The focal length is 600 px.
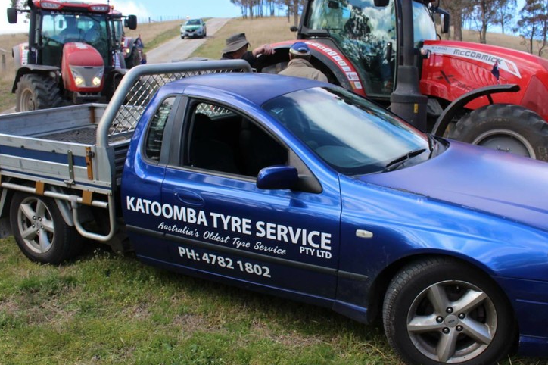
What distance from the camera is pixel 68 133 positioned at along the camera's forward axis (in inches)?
264

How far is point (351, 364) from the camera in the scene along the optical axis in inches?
134

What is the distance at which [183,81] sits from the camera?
14.6ft

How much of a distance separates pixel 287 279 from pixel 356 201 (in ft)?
2.31

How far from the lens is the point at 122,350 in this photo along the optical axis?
3.73m

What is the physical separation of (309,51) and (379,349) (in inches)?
180

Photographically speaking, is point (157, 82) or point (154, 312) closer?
point (154, 312)

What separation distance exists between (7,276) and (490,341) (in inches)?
150

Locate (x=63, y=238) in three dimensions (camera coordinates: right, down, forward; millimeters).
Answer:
(-1743, 462, 5087)

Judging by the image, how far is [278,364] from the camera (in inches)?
136

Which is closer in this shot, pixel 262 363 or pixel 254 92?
pixel 262 363

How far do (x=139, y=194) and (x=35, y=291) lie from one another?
47.9 inches

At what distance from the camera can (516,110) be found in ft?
19.8

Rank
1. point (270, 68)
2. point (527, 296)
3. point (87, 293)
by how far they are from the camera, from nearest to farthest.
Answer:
point (527, 296), point (87, 293), point (270, 68)

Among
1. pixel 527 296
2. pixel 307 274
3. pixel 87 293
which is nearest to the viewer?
pixel 527 296

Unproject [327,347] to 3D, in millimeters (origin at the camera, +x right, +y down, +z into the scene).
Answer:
(320, 991, 3612)

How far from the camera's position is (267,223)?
3694 millimetres

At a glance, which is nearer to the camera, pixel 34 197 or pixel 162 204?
pixel 162 204

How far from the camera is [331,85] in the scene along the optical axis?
4.75 meters

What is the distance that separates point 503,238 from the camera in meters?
3.02

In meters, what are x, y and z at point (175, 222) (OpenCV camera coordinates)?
(-0.67, 0.27, 4.12)

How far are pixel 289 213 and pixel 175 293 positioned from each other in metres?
1.37

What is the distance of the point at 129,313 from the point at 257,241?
1161 mm
